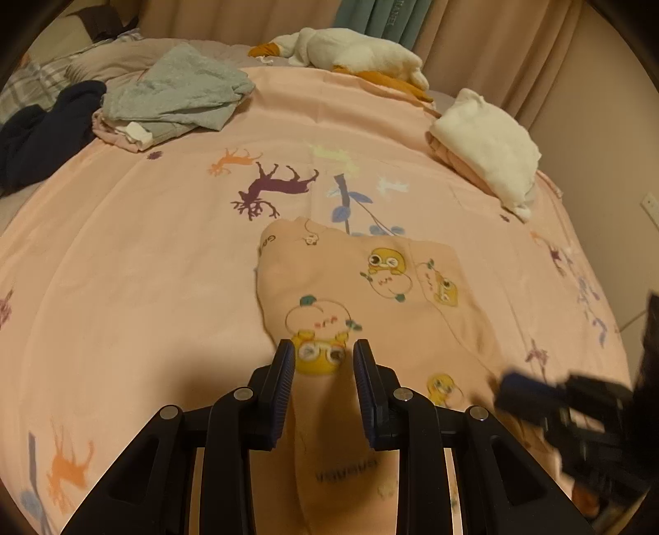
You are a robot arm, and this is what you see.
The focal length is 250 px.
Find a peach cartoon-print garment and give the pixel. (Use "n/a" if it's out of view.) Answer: x=370, y=296
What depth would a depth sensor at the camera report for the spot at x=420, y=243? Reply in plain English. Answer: Judging by eye, the spot at x=420, y=243 is 22.0 cm from the camera.
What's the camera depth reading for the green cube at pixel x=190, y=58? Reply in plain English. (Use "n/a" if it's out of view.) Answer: n/a
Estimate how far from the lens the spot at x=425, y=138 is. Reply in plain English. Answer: Judging by eye, the spot at x=425, y=138 is 44.3 cm from the camera.
